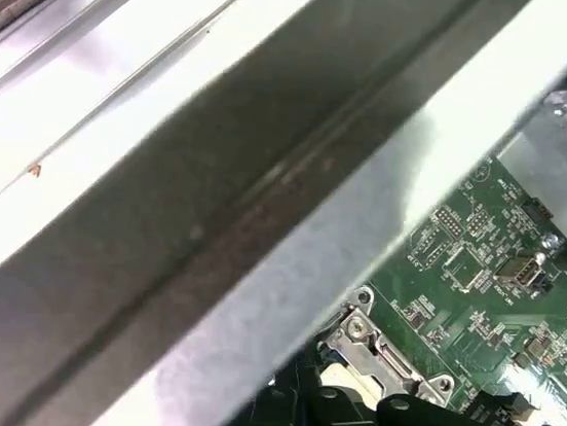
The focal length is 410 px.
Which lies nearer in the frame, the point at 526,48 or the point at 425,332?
the point at 526,48

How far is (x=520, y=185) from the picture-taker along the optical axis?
0.673 feet

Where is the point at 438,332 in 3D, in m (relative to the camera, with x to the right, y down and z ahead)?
(0.072, 0.056, 0.192)

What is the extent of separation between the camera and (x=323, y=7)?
1.23 inches

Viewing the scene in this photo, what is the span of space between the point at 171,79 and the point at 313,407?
16.3 centimetres

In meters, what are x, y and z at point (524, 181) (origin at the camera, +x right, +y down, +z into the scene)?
(0.129, -0.017, 0.220)

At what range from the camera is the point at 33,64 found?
190mm

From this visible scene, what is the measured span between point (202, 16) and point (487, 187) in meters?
0.167

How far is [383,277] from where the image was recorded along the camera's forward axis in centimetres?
19.0

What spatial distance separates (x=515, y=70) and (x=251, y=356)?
0.032 m

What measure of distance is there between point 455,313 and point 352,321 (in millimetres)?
53

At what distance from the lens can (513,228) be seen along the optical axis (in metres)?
0.203

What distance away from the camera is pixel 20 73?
0.189 meters

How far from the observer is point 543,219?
0.668 ft

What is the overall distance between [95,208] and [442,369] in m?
0.199

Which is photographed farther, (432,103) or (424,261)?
(424,261)

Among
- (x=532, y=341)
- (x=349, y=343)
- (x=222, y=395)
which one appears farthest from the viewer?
(x=532, y=341)

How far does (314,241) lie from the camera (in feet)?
0.100

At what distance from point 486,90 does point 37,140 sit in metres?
0.205

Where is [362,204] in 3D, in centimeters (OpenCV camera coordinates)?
(0.6, -0.1, 3.1)

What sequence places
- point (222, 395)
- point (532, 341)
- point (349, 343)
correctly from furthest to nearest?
point (532, 341) > point (349, 343) > point (222, 395)

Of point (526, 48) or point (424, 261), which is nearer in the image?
point (526, 48)

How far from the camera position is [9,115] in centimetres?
18.6
